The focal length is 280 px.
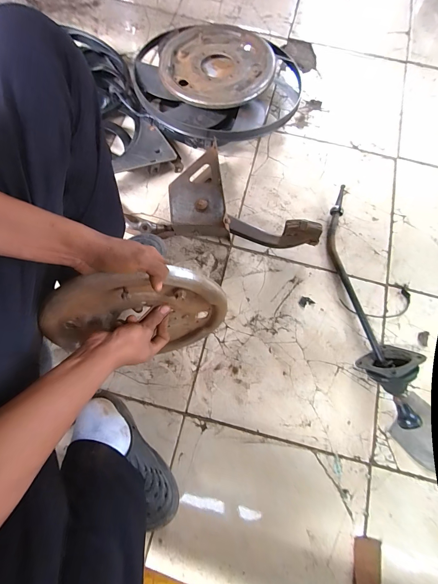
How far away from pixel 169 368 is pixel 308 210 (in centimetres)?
52.6

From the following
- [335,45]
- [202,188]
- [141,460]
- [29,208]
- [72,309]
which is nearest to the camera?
[29,208]

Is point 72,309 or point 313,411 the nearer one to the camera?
point 72,309

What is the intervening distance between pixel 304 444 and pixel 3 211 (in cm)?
63.9

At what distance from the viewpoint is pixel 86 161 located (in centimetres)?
39.2

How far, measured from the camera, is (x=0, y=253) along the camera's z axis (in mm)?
325

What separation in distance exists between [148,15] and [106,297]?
41.25 inches

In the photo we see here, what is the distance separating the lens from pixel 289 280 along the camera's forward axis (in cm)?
67.9

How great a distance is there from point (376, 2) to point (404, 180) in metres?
0.663

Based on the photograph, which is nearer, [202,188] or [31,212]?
[31,212]

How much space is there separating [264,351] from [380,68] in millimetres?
932

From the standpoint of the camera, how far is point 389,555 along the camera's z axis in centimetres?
52.1

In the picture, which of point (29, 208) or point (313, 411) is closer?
point (29, 208)

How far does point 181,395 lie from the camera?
0.605 meters

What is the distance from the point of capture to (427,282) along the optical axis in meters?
0.660

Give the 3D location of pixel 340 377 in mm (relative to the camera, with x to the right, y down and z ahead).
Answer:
(268, 188, 616)

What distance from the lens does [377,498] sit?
551 millimetres

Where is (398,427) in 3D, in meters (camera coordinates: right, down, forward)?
(0.371, 0.279, 0.580)

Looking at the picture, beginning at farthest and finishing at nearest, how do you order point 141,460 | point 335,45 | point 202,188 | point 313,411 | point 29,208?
point 335,45 → point 202,188 → point 313,411 → point 141,460 → point 29,208

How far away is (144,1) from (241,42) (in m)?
0.491

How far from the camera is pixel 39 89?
313 mm

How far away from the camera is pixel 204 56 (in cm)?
71.9

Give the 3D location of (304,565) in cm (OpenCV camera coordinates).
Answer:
(15.7, 50.0, 52.2)
